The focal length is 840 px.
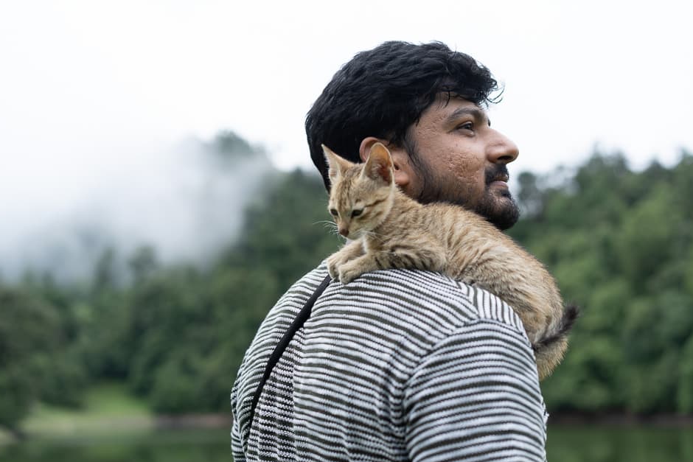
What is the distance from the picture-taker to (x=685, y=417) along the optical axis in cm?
5376

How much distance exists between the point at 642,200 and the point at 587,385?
2393 centimetres

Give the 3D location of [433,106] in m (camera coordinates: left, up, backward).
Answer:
(-0.35, 0.50, -3.35)

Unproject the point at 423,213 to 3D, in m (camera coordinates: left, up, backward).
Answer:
(-0.31, 0.07, -3.35)

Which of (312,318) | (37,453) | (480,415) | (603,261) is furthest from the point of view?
(603,261)

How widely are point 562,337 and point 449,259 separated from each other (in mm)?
501

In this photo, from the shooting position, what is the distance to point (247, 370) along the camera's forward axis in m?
3.00

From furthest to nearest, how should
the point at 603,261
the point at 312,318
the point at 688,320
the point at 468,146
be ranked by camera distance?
the point at 603,261 → the point at 688,320 → the point at 468,146 → the point at 312,318

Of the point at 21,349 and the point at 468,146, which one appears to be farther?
the point at 21,349

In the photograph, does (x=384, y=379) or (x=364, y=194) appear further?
(x=364, y=194)

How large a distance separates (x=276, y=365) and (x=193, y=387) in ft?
257

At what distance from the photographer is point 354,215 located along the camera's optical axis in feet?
11.5

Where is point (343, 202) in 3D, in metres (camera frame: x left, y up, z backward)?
(0.01, 0.12, -3.46)

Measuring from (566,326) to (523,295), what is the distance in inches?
7.9

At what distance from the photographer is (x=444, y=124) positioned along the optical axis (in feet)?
10.9

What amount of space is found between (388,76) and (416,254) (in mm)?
806

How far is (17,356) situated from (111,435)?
35.2 ft

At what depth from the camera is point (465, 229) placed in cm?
325

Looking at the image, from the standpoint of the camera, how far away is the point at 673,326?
57.0 metres

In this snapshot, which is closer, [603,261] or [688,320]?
[688,320]

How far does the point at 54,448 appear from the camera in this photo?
4969cm

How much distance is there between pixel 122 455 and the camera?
43.4 metres

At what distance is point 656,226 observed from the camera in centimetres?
6547
